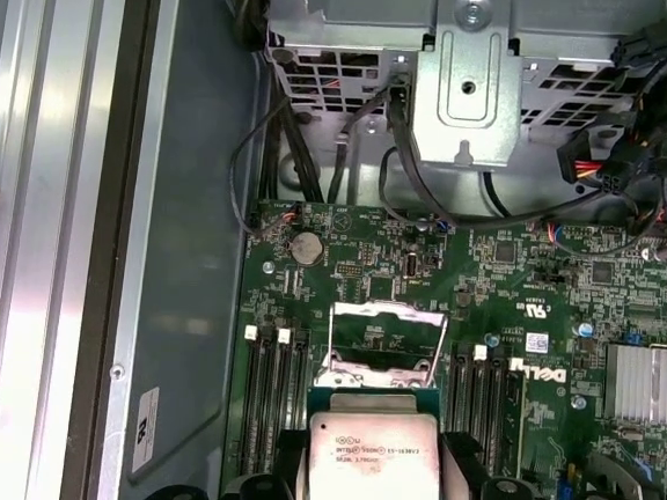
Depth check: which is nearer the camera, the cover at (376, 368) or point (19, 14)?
the cover at (376, 368)

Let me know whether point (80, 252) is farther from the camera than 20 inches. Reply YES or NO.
NO

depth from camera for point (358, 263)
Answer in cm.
29.0 centimetres

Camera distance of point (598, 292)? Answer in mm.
277 millimetres

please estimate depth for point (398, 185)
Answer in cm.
30.6 centimetres

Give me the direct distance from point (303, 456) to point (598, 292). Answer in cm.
22.3 centimetres

